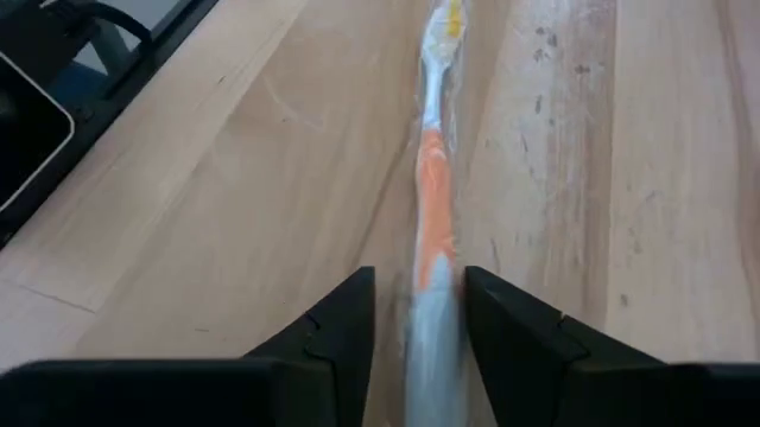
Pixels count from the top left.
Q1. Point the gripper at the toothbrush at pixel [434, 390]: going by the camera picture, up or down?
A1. down

